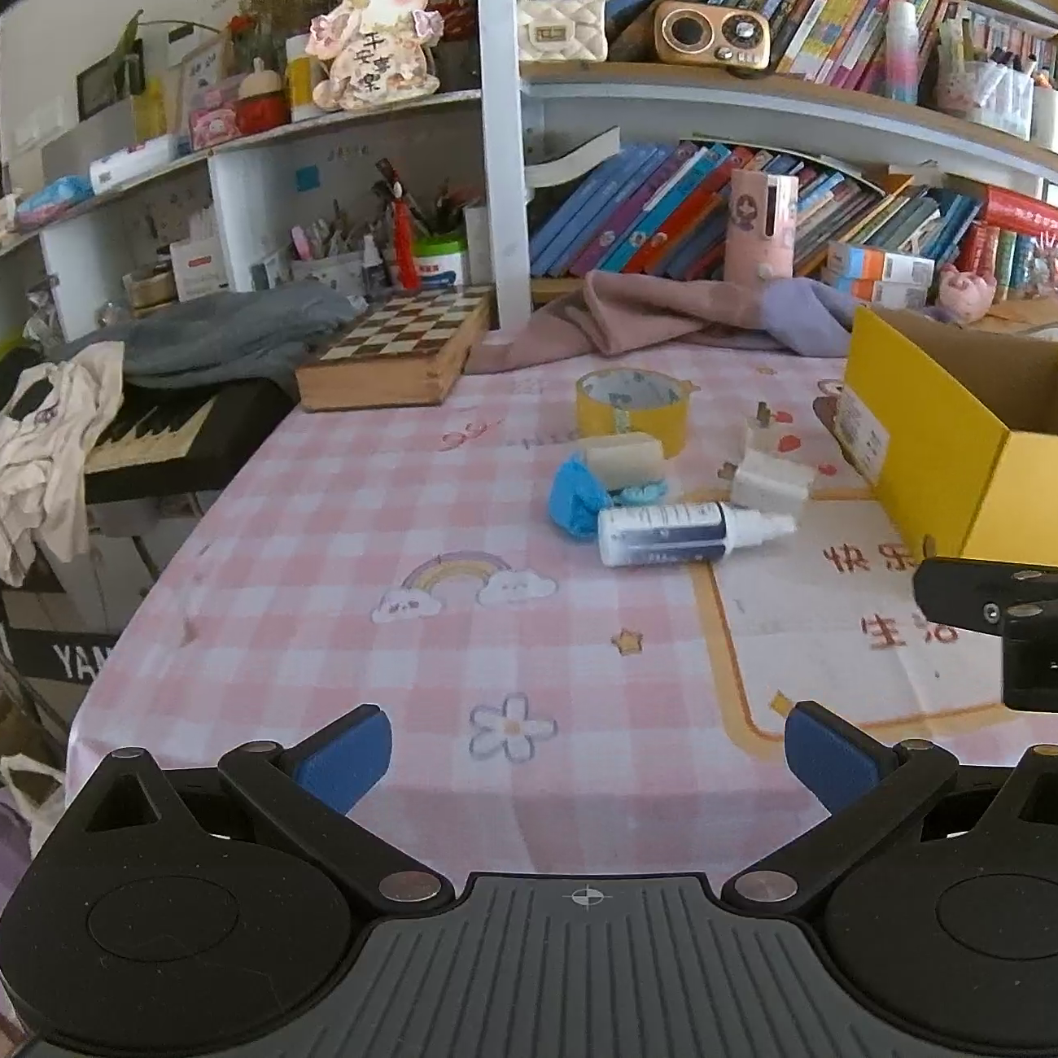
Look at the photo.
Comparing how far the wooden chess box at (394, 351) and the white block at (772, 485) are from the camera, the nearer is the white block.
In reality, the beige block at (626, 461) is 55 mm wide.
The estimated depth of the pink checked tablecloth at (443, 652) from the camera is 311 mm.
From the viewpoint of this photo, the yellow cardboard box at (1020, 456) is 261 mm away.
